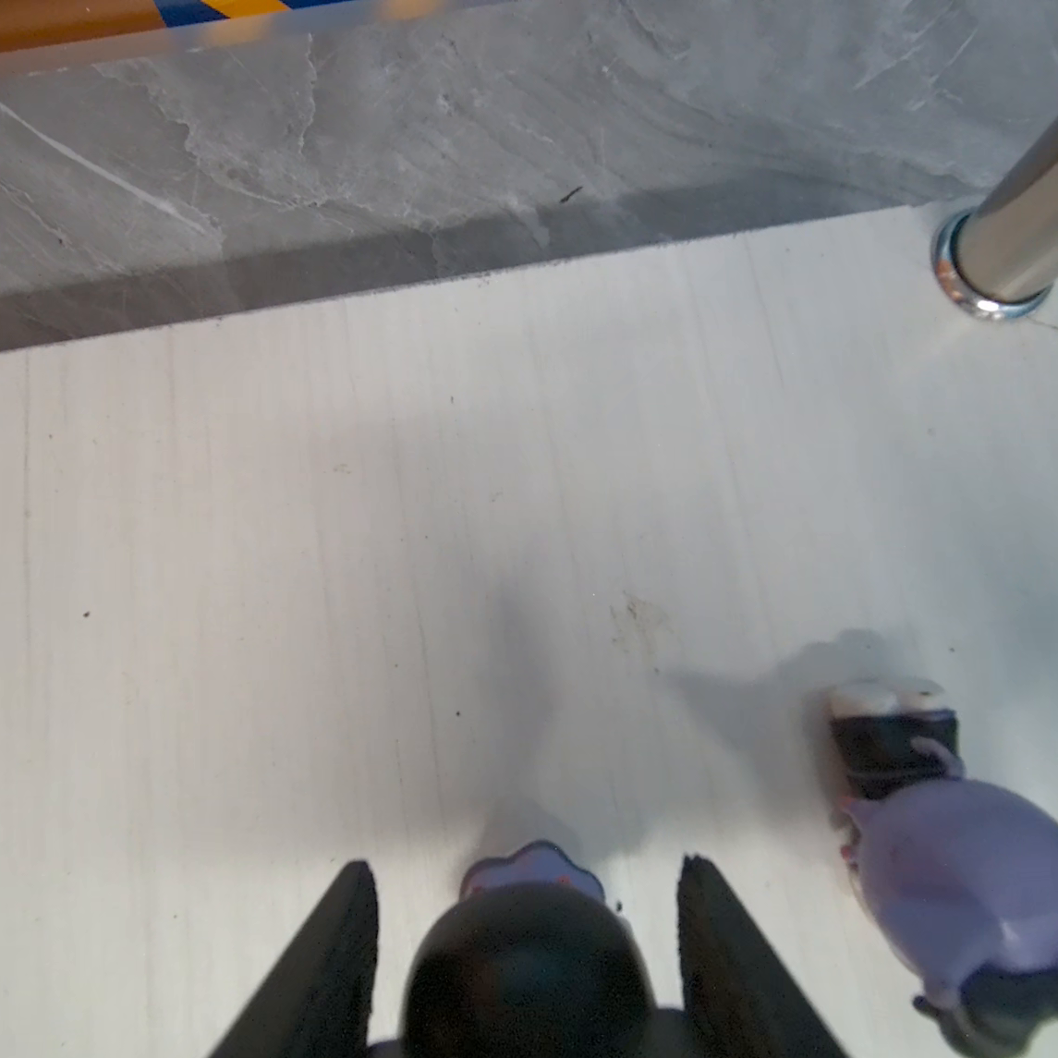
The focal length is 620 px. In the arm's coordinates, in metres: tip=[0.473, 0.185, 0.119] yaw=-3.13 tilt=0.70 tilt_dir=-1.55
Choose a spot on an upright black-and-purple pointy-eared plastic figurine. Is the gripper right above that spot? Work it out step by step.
Upright black-and-purple pointy-eared plastic figurine: pixel (527, 981)
Going straight down, the gripper lands at: (532, 896)
Offset right in the image ~ 0.000 m
Offset up in the image ~ -0.005 m
Image right, in the arm's axes = (cos(yaw), sin(yaw)) = (cos(-3.13), sin(-3.13)) = (-1.000, -0.012)
Image up, in the arm's axes = (-sin(yaw), cos(yaw)) = (0.012, -1.000)
Move = offset right * image right + offset up * image up = 0.000 * (-1.000, -0.012) + (-0.005) * (0.012, -1.000) = (0.000, 0.005) m
Goal = tip + move = (0.473, 0.185) + (0.000, 0.005) = (0.473, 0.190) m
Distance to move = sqrt(0.000**2 + 0.005**2) = 0.005 m
Lined up (within 0.02 m)? 0.005 < 0.02, so yes
